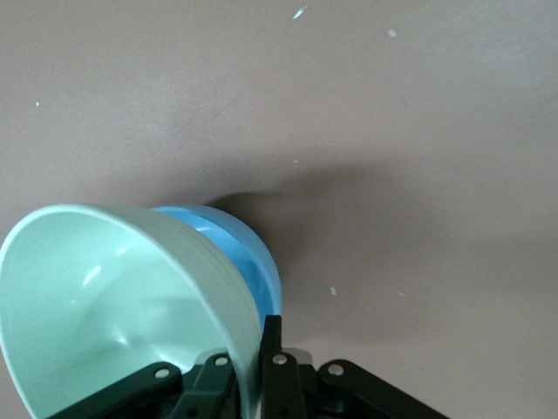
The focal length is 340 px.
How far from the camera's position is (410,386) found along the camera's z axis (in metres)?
0.26

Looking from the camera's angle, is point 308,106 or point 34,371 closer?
point 34,371

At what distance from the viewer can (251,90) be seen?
9.03 inches

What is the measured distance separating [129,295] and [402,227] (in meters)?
0.17

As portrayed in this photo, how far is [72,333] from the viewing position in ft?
0.55

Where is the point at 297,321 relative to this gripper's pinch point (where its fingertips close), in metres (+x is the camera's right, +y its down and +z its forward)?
(0.024, 0.029, 0.106)

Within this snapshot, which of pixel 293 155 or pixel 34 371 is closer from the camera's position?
pixel 34 371

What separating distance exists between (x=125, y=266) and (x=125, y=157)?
0.13m

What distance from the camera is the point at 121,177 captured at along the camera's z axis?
279mm

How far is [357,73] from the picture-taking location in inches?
8.18

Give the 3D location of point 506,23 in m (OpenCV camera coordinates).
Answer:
(0.121, -0.101, 0.180)

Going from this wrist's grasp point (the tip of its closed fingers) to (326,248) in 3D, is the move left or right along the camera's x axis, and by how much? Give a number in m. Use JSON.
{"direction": "right", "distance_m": 0.044}

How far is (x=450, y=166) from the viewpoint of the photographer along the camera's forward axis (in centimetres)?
20.7

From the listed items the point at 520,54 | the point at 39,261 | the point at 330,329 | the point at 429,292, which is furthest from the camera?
the point at 330,329

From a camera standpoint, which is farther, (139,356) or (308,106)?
(308,106)

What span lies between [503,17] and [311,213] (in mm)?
156

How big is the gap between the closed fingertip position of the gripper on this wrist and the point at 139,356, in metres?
0.07

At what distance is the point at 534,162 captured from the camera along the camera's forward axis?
0.19 meters

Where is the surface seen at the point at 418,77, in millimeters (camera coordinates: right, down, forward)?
(82, -79, 199)

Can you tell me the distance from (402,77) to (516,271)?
14.1cm

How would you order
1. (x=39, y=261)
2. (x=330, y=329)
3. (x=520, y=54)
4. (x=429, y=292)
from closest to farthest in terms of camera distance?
(x=39, y=261) < (x=520, y=54) < (x=429, y=292) < (x=330, y=329)

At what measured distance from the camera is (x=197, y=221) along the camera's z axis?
20.8 centimetres

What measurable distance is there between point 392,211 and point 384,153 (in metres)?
0.04

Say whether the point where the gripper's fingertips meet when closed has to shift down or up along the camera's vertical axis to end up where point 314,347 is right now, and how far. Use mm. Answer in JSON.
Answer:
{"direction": "down", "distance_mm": 51}

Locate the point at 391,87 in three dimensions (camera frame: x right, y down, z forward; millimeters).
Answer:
(67, -75, 204)

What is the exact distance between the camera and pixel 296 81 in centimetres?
21.9

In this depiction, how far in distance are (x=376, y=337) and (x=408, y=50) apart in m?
0.20
